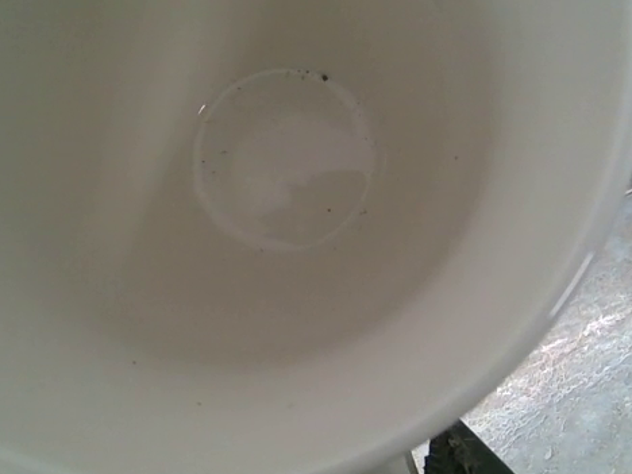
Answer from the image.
(1) Estimate how far from the lens the surface at <466, 440> is. Use centimeters. Number only.
Solution: 7.7
(2) Tell me how far it is between the surface at <231, 99> and the surface at <481, 458>. Use centimeters. Number only.
Solution: 10.1
(3) how far away is the surface at <631, 249> from the camera in this shot
Use centimeters. Number only.
Solution: 14.4
(4) Depth comparison between the surface at <231, 99> and the surface at <481, 458>: which is farther?
Solution: surface at <231, 99>
(5) The surface at <607, 351> is how far from the camera, in centimeters? Number only.
Solution: 14.5
(6) Depth reading at the surface at <187, 150>, in centimeters? Number only.
Solution: 12.9
(7) In this picture, how far from the camera is the surface at <582, 388>, in centimeters? Number only.
Solution: 14.6
